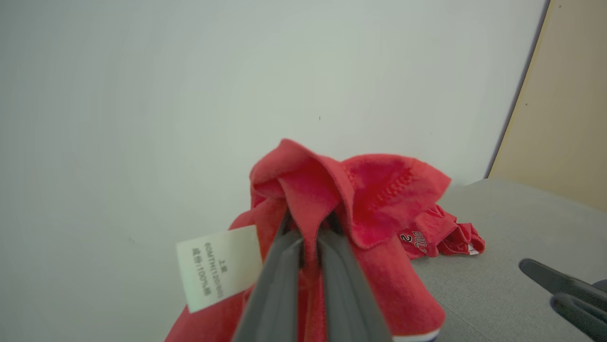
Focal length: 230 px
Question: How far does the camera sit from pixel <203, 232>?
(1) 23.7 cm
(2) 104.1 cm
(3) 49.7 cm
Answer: 3

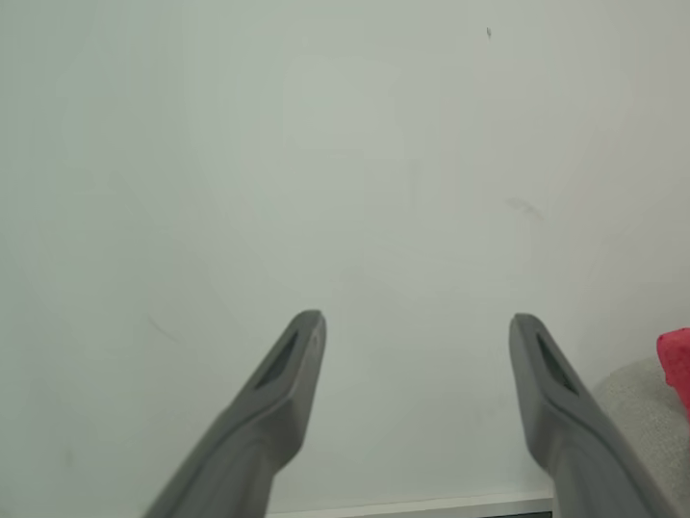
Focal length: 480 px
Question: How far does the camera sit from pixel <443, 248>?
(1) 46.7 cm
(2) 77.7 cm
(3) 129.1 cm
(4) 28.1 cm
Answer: 1

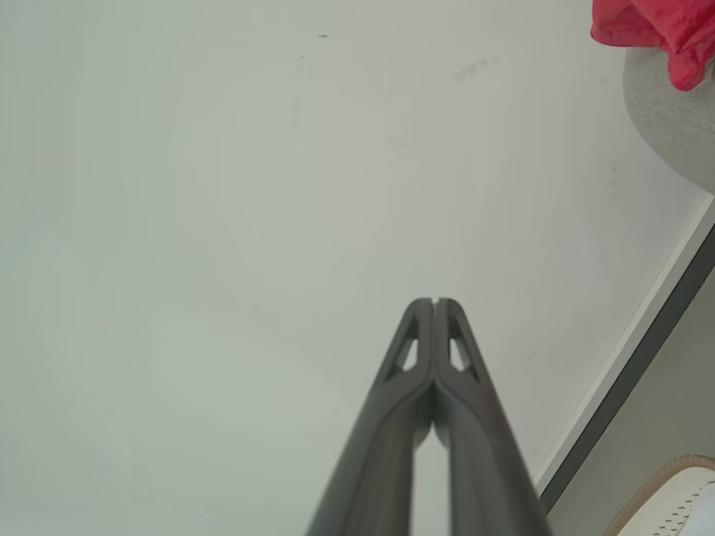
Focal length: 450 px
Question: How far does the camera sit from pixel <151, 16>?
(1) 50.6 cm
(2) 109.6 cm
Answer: 1

